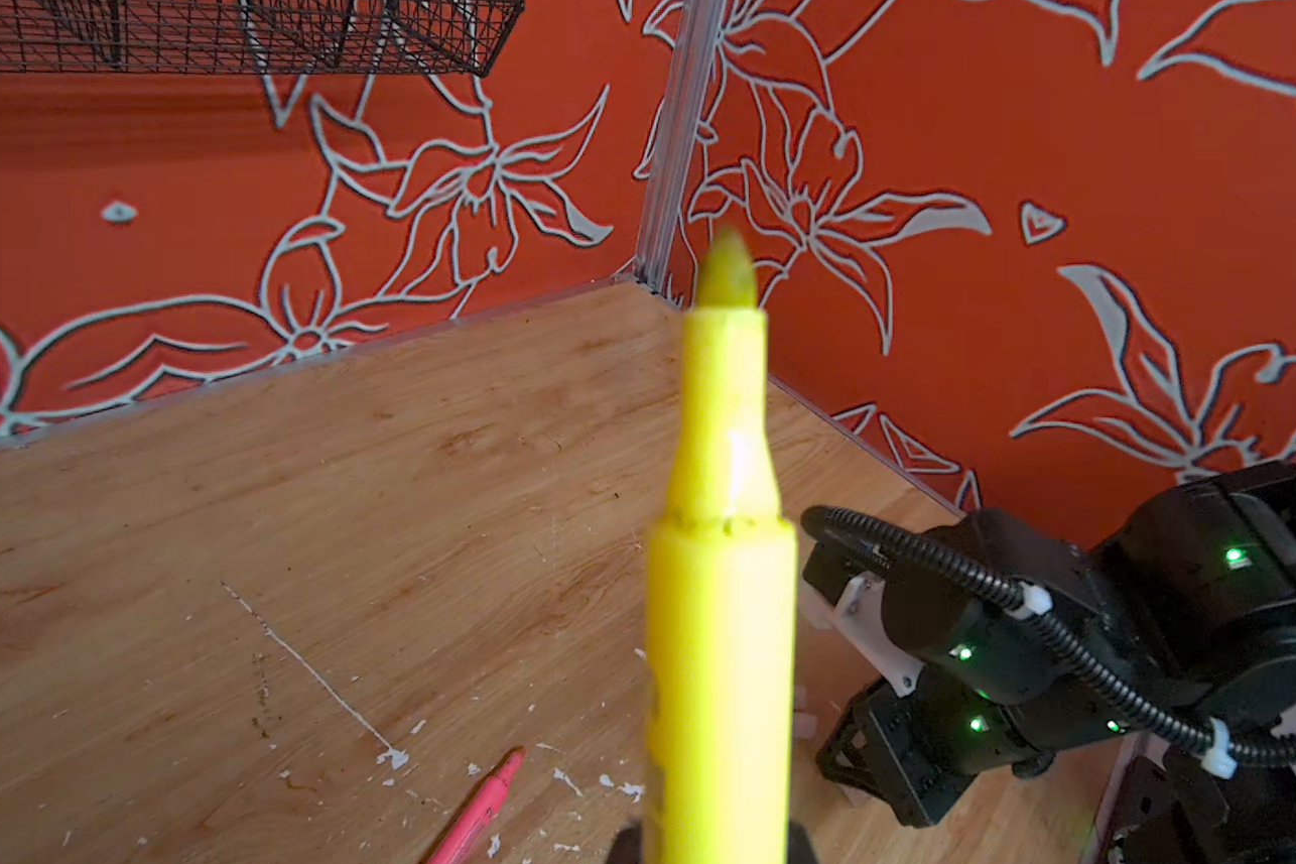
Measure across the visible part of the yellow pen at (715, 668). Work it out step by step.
Real size ≈ 1.3 cm
Opposite edges: (652, 668), (792, 670)
Size in the image = √((792 - 652)² + (670 - 668)²) = 140 px
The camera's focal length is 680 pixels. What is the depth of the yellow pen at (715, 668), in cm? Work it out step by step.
Depth = focal length × real size / size in the image = 680 × 1.3 / 140 = 6.3 cm
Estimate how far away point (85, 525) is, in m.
0.457
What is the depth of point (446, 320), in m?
0.764
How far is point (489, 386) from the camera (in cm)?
67.3
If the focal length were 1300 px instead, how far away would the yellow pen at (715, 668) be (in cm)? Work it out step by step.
Depth = focal length × real size / size in the image = 1300 × 1.3 / 140 = 12.1 cm
